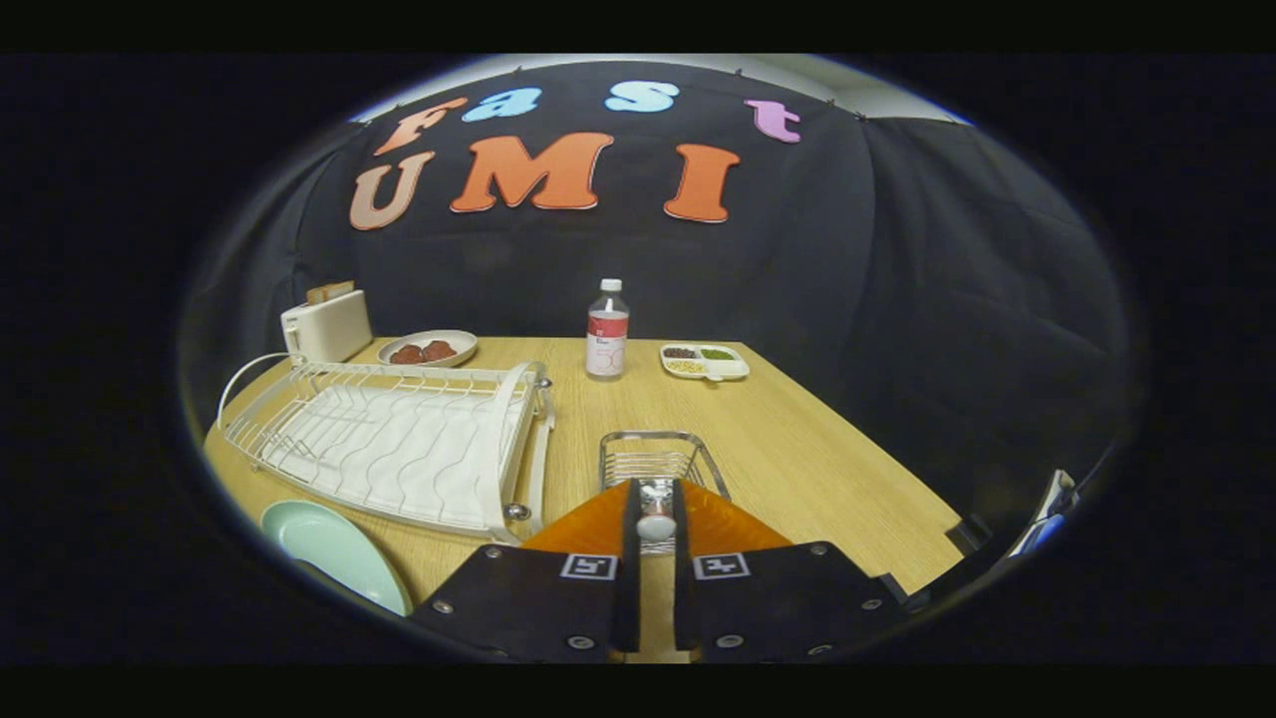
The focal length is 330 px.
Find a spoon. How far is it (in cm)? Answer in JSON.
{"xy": [657, 523], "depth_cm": 10.5}
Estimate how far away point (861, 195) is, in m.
0.639
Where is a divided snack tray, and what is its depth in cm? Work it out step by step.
Location: (704, 361)
Opposite edges: (660, 359), (748, 366)
Apparent size = √((748 − 660)² + (366 − 359)²) = 88 px
Real size ≈ 15.6 cm
Distance from the camera = focal length × real size / apparent size = 330 × 15.6 / 88 = 58.5 cm
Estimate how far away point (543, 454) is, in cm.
30.6
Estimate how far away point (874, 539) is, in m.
0.204
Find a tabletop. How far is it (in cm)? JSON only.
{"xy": [797, 449], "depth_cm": 35.2}
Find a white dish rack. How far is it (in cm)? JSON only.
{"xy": [390, 439], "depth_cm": 28.4}
